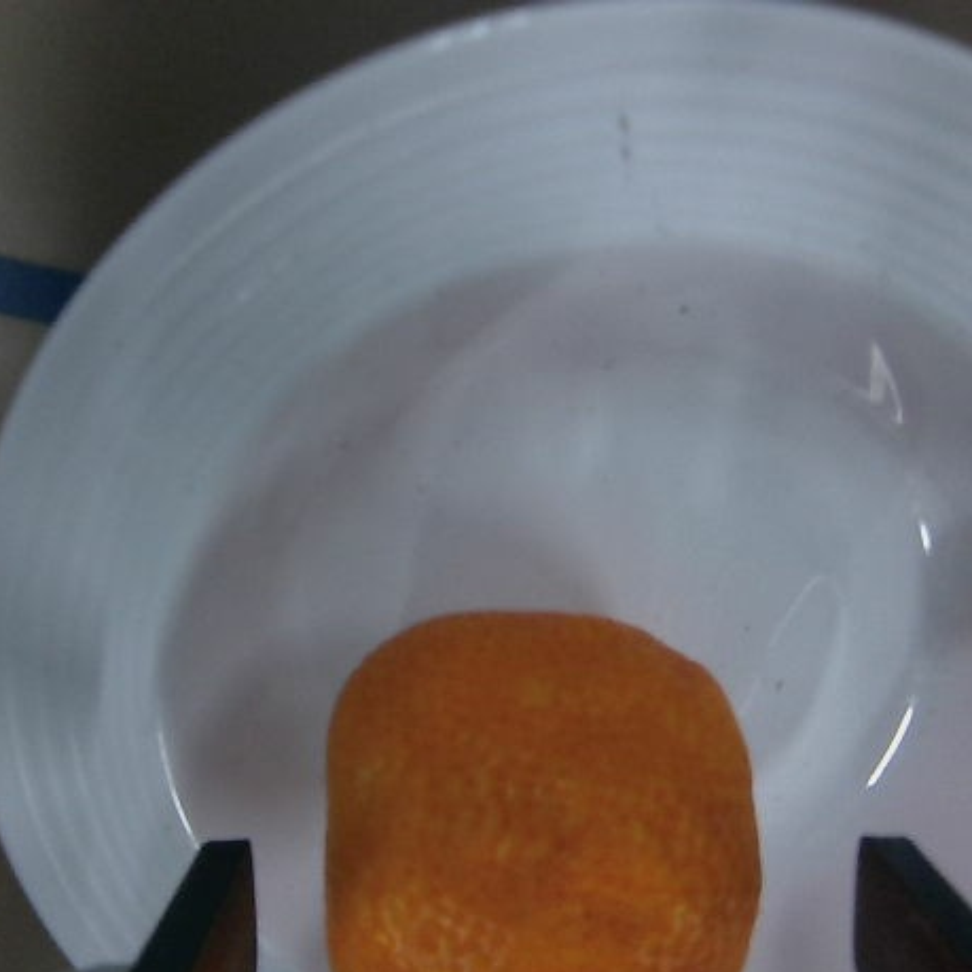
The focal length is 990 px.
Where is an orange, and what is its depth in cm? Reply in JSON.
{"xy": [545, 852], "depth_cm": 14.1}
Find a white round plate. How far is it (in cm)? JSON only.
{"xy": [710, 327], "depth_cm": 16.1}
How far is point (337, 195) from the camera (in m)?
0.139
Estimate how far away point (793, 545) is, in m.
0.180
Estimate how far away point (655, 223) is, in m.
0.152
